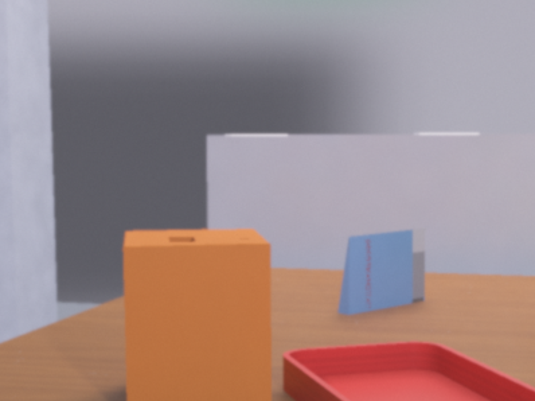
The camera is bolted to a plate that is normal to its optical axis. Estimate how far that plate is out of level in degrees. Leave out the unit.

86

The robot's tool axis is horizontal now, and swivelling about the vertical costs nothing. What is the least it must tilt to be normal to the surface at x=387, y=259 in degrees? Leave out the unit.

0

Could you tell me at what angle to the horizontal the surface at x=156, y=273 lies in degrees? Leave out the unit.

90

